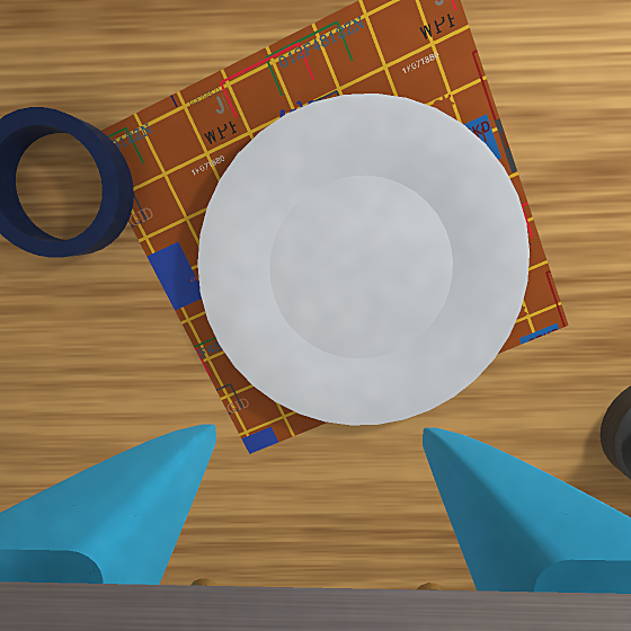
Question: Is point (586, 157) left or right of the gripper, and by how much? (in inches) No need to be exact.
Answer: 7 inches right or so.

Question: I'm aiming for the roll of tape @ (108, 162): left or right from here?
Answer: The roll of tape? left.

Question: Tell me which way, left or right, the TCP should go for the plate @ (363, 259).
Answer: Pretty sure it's right.

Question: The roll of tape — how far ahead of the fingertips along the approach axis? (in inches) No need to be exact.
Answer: About 6 inches, forward only.

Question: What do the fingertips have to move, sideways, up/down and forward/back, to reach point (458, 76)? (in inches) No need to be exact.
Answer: 4 inches right, 7 inches up and 7 inches forward.

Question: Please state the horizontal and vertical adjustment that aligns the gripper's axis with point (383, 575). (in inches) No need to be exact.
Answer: 2 inches right and 9 inches down in the end effector's frame.

